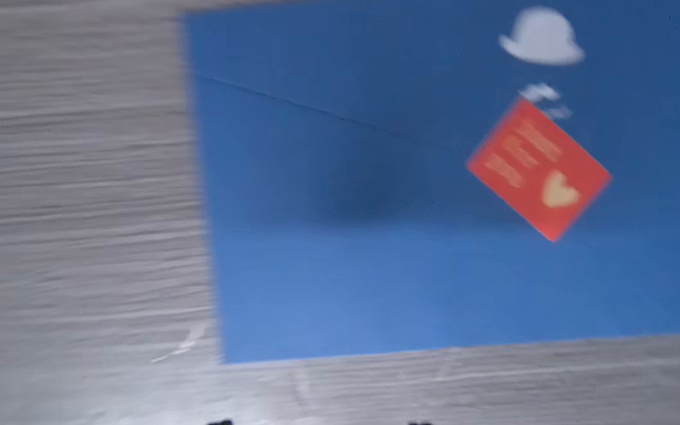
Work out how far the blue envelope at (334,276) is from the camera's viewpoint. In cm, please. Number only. 14.5
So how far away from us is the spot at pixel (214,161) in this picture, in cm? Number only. 14.0
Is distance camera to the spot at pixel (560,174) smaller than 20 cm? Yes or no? yes
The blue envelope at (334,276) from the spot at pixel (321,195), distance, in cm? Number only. 2.6
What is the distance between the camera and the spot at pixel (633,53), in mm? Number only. 134
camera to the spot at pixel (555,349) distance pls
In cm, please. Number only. 14.9
